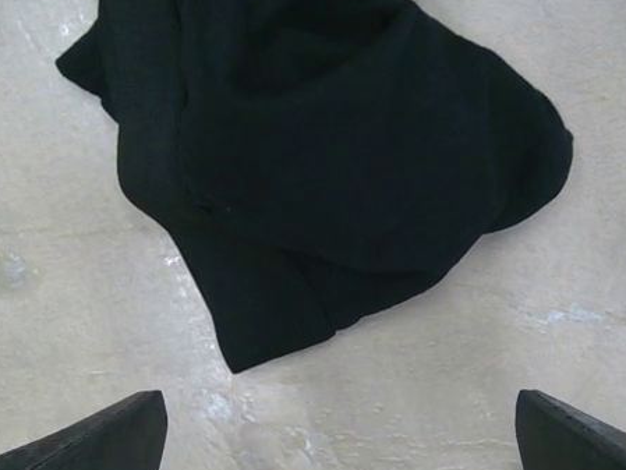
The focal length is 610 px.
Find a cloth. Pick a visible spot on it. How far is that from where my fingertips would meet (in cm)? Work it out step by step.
Where the fingertips would meet: pixel (338, 402), depth ≈ 14.6 cm
Cloth: pixel (343, 141), depth ≈ 16.5 cm
Forward = object depth − fingertip depth = 16.5 − 14.6 = 1.9 cm
Right of the fingertips ≈ 0.1 cm
Down from the fingertips ≈ -6.6 cm
Total distance = √(forward² + right² + down²) = √(1.9² + 0.1² + (-6.6)²) = 6.9 cm
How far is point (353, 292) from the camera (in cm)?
19.6
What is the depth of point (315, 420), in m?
0.218
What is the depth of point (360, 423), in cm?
21.8
